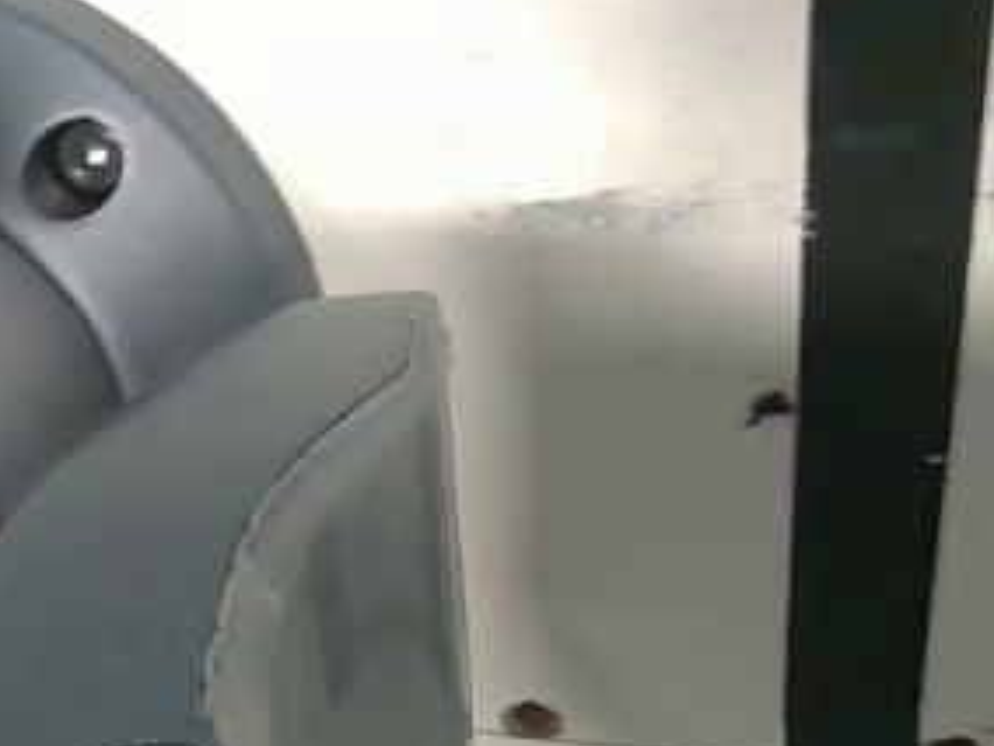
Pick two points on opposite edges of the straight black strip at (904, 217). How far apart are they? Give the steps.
Physical span ≈ 1.9 cm
Opposite edges: (806, 208), (969, 224)
Span in pixels = √((969 − 806)² + (224 − 208)²) = 164 px
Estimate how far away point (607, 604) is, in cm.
20.6
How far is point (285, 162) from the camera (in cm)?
18.1
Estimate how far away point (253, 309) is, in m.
0.180
